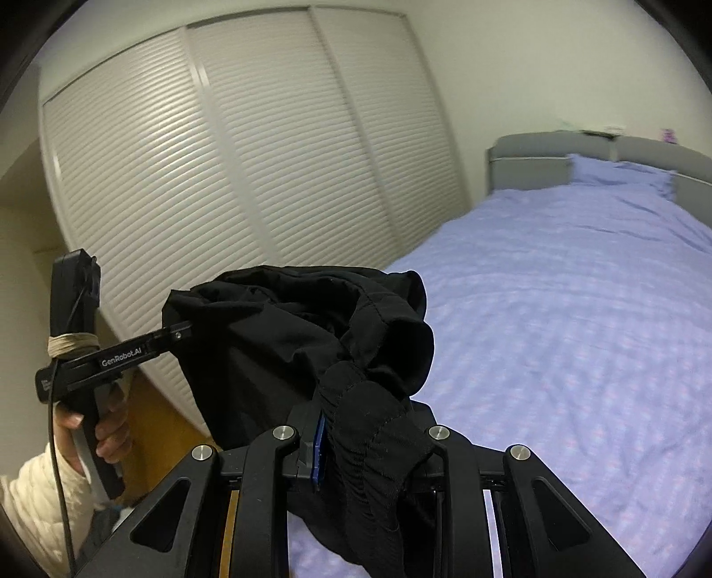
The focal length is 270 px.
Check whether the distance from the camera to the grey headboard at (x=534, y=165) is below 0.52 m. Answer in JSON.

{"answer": false}

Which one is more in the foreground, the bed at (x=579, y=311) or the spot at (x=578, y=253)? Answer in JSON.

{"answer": "bed at (x=579, y=311)"}

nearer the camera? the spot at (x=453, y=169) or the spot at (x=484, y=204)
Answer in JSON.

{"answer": "spot at (x=484, y=204)"}

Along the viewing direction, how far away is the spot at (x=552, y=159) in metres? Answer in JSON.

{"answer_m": 1.11}

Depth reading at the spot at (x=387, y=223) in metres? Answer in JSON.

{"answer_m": 1.67}

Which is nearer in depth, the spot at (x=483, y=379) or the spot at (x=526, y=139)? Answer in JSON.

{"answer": "spot at (x=483, y=379)"}

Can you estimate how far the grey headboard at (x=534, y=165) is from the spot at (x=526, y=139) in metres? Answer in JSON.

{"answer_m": 0.20}

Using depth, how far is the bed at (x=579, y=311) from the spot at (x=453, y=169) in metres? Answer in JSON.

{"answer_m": 1.76}

